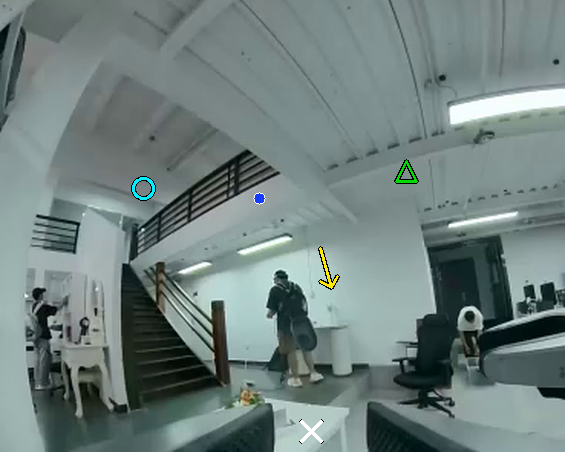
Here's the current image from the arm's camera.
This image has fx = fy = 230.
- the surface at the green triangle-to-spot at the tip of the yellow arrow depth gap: 0.89 m
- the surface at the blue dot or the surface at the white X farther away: The surface at the blue dot
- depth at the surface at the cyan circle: 6.36 m
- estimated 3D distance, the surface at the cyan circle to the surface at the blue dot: 4.75 m
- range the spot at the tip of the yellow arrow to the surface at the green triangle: 2.07 m
